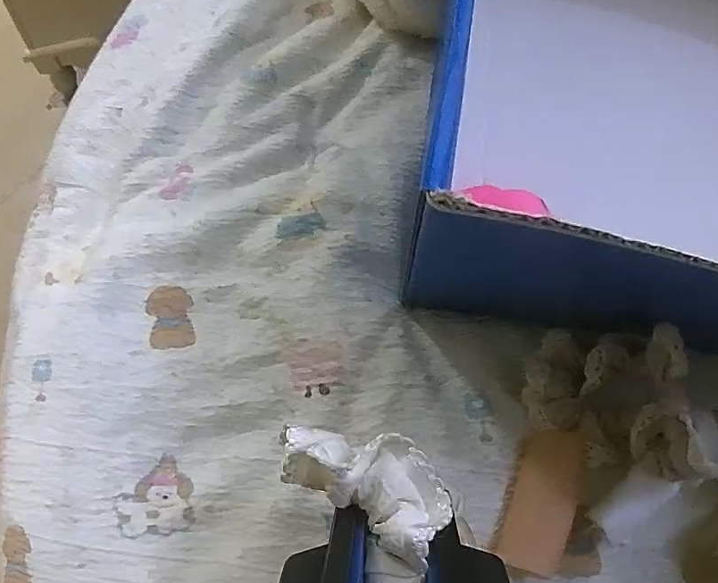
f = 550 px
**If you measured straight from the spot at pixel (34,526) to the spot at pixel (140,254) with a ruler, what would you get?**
12 centimeters

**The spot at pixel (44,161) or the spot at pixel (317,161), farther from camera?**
the spot at pixel (44,161)

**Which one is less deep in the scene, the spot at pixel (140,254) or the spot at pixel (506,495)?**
the spot at pixel (506,495)

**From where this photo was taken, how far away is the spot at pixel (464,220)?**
11 centimeters

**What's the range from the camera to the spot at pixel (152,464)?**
18 centimeters

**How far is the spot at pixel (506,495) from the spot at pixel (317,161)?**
16 centimeters

